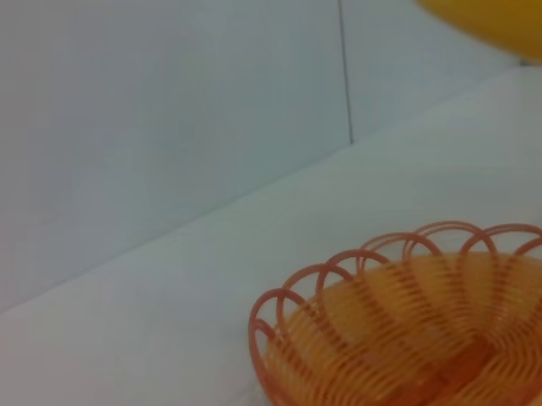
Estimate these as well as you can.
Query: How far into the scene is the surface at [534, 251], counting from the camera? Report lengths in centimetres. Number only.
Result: 44.8
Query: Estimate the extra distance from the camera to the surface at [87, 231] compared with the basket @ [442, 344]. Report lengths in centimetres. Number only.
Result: 15.4
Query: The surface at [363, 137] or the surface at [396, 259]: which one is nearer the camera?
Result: surface at [396, 259]
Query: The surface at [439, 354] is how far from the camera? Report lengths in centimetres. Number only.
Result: 33.8
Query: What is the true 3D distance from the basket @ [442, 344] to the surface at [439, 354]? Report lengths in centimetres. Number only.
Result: 0.8
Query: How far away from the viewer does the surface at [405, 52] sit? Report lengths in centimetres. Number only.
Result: 74.7
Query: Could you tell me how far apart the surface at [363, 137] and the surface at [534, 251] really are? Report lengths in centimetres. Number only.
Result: 29.6
